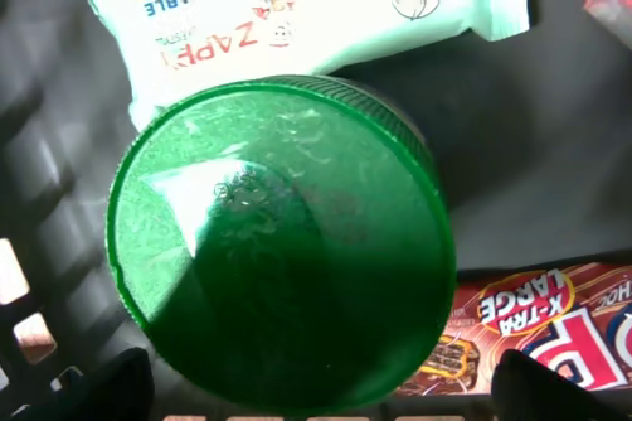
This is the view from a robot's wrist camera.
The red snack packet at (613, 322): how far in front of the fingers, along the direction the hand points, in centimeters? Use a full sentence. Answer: Along where the gripper points, the separation between its tips and the red snack packet at (613, 322) is 3.6 cm.
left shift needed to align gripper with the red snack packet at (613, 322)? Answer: no
